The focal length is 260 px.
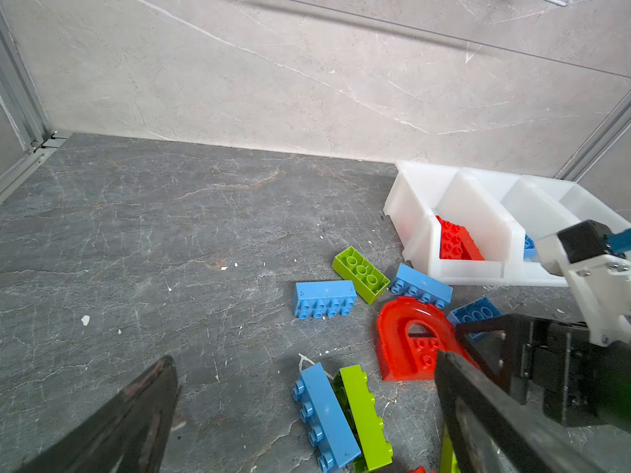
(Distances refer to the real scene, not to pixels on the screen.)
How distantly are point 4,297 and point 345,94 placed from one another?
52.9 centimetres

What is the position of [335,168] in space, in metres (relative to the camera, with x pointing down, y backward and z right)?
(-0.125, -0.514, 0.039)

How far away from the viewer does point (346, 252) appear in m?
0.34

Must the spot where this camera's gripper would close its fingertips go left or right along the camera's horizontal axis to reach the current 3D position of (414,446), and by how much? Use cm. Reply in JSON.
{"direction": "right", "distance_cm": 8.5}

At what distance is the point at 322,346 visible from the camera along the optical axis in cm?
27.3

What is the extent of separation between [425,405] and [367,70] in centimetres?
48.5

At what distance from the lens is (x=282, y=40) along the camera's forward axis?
0.42m

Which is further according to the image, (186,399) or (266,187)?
(266,187)

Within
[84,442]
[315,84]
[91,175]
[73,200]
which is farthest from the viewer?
[315,84]

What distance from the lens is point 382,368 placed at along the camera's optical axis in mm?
266

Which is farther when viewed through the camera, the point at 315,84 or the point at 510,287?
the point at 315,84

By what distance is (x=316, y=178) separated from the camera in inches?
18.78

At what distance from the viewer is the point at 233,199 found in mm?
395

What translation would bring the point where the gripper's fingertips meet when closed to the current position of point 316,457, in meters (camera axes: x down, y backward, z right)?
(0.113, -0.117, 0.003)

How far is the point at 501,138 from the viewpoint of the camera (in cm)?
62.5

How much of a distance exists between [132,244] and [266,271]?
0.524ft

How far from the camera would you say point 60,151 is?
391mm

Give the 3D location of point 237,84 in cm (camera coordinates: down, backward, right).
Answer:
(-25.2, -45.5, -13.9)

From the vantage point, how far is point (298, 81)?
0.47m

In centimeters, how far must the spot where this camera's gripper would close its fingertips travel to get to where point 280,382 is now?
16.7

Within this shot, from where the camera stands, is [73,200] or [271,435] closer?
[271,435]

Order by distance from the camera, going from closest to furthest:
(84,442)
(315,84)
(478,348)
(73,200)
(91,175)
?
(84,442) < (478,348) < (73,200) < (91,175) < (315,84)

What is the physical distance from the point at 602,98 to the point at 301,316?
82.3 cm

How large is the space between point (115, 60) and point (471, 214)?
0.60 metres

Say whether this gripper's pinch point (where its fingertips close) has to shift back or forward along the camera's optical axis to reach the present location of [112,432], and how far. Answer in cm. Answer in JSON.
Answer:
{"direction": "back", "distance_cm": 2.4}

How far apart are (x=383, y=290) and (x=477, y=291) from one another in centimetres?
14.4

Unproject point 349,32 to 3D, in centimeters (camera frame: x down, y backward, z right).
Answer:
(-32.1, -43.2, 5.7)
